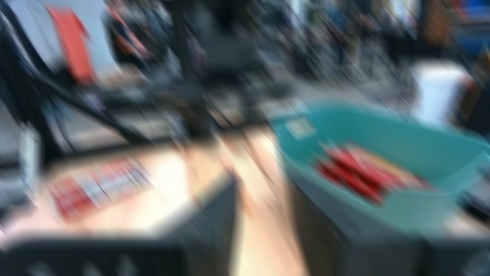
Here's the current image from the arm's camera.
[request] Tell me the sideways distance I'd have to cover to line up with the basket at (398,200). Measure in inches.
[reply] right: 6.2
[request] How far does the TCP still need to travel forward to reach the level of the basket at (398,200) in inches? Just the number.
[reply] 5.1
